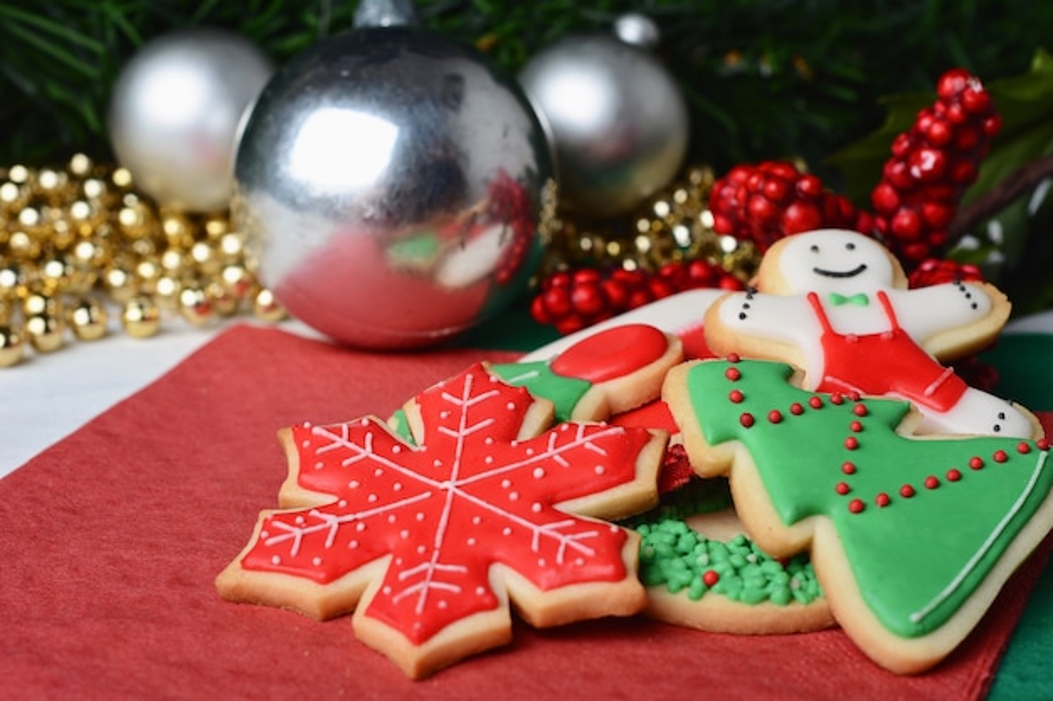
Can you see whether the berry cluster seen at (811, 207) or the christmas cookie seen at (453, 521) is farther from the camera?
berry cluster
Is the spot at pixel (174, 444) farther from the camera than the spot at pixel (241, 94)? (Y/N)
N
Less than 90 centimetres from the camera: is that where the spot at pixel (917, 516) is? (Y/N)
Y
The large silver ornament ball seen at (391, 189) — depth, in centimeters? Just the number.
48.2
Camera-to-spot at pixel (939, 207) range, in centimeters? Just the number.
46.6
